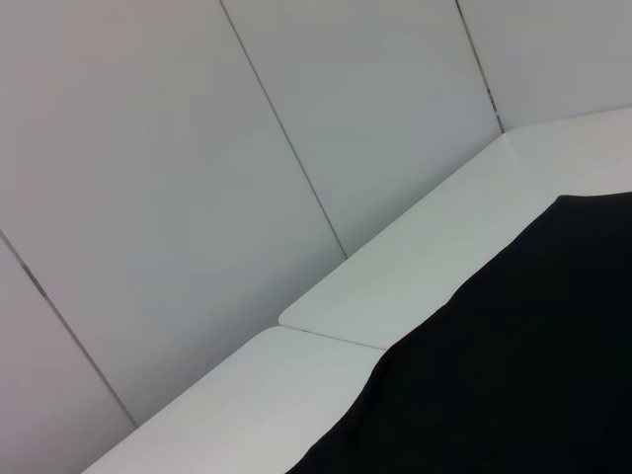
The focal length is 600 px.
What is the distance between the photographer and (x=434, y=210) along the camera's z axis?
916 millimetres

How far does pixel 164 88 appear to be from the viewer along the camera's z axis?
2.584 ft

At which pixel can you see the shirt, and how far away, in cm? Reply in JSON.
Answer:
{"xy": [513, 375], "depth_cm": 49.4}

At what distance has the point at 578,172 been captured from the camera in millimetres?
804

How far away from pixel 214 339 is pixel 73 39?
428mm

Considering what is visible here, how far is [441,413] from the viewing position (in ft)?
1.604

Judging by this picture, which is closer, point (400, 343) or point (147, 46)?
point (400, 343)

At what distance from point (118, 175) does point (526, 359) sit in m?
0.536

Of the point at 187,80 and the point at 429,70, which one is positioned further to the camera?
the point at 429,70

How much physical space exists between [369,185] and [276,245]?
0.193m

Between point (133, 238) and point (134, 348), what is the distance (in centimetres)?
14.6

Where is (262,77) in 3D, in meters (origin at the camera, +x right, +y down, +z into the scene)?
(-0.086, -0.231, 0.857)

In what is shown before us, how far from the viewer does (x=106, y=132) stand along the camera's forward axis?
75.5 centimetres

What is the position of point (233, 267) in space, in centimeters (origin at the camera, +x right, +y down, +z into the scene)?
(-12.8, 4.0, 86.0)

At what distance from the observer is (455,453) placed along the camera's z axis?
44.2 cm

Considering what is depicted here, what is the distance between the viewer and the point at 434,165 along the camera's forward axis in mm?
1034

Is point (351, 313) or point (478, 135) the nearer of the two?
point (351, 313)

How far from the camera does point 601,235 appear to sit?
2.072ft
